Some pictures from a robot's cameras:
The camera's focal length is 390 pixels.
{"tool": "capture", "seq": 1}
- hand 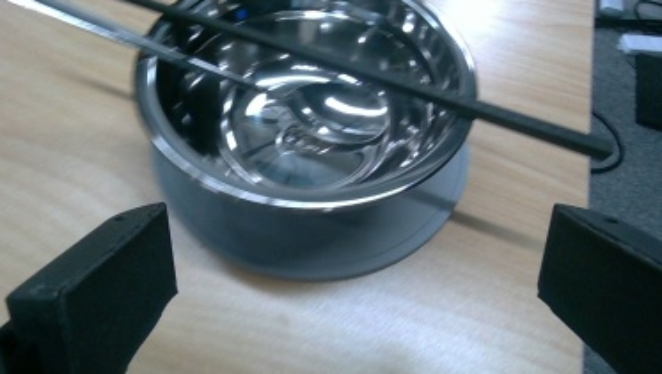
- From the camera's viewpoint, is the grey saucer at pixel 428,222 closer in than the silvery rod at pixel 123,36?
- No.
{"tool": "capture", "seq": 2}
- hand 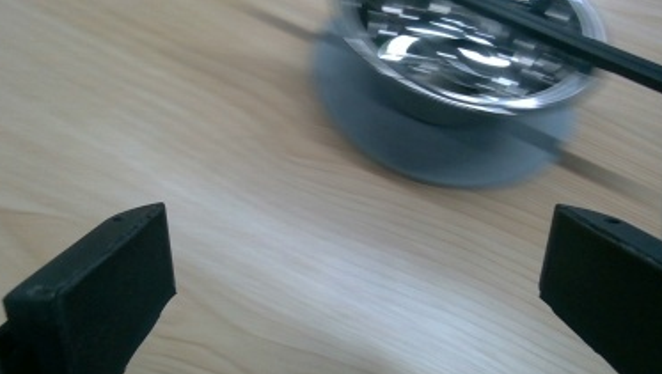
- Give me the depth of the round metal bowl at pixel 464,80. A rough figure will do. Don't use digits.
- Nine inches.
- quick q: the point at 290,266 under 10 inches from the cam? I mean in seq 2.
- Yes.
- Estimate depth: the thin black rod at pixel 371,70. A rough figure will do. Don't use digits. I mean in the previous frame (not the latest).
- Six inches.
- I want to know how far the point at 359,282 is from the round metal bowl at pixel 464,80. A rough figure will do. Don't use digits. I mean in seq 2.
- Five inches.
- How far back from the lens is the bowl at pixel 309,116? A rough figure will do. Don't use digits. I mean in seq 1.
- Seven inches.
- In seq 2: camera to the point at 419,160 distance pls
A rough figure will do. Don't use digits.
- Eight inches.
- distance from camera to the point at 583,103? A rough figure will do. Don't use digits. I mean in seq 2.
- Ten inches.
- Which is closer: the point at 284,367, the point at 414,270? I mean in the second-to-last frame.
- The point at 284,367.
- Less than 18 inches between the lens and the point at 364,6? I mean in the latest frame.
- Yes.
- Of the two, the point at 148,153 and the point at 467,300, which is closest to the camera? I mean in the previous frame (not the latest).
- The point at 467,300.
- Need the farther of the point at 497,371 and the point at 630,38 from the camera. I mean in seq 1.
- The point at 630,38.
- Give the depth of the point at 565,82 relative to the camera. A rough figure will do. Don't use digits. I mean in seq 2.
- Seven inches.
